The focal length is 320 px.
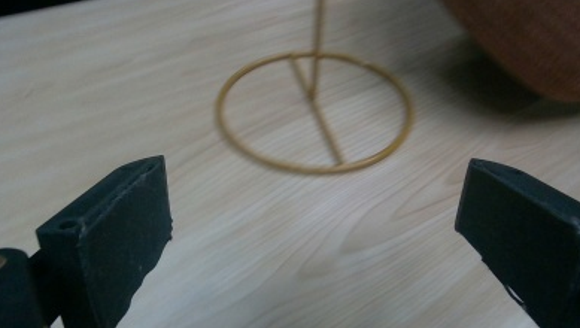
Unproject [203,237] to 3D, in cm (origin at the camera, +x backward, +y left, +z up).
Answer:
(-18.7, 5.0, -4.3)

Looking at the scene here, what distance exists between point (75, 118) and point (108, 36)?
0.502 feet

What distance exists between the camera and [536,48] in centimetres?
22.5

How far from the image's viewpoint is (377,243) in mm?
183

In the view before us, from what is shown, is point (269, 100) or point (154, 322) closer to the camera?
point (154, 322)

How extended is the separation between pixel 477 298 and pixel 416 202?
6.1cm

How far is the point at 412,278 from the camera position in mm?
169

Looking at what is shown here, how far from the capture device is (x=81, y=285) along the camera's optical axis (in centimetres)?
6.0

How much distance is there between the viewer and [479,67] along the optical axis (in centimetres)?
31.1

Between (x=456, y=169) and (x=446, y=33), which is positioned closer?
(x=456, y=169)

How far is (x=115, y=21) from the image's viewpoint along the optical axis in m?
0.393

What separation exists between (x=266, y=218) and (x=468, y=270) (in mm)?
114

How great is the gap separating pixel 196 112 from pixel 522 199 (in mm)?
241

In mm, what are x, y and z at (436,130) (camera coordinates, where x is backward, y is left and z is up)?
(-248, -111, 26)

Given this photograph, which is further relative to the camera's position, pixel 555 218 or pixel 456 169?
pixel 456 169

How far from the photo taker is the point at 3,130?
0.254 metres

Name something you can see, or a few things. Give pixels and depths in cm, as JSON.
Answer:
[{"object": "hat", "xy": [534, 33], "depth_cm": 22.0}]

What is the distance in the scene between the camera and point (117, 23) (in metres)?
0.388
